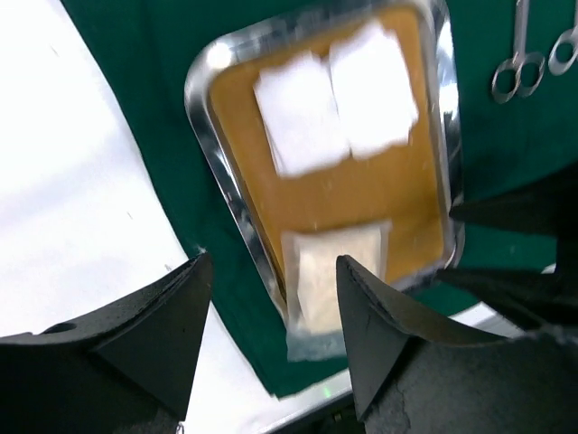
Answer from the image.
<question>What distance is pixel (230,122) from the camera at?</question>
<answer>0.240 m.</answer>
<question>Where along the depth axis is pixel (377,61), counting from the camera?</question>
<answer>0.234 m.</answer>
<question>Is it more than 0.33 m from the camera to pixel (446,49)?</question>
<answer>No.</answer>
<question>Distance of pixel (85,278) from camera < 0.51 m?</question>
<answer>Yes.</answer>
